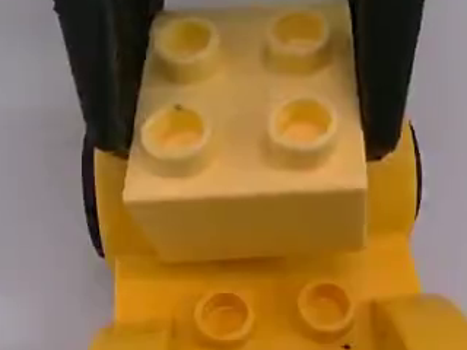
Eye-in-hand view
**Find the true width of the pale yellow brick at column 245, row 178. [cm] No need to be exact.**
3

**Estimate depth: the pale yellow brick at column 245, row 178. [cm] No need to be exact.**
8

